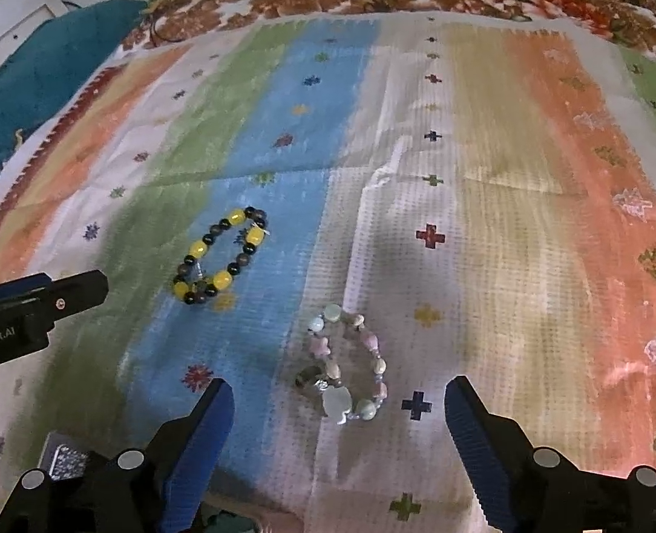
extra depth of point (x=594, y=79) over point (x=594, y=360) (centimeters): 17.0
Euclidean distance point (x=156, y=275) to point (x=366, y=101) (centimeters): 26.3
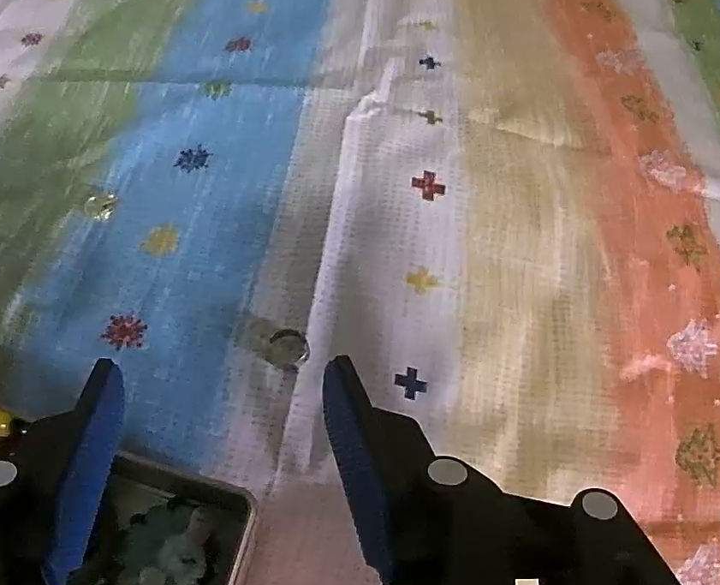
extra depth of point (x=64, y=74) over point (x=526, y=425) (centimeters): 7.7
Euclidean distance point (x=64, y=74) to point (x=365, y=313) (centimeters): 28.5
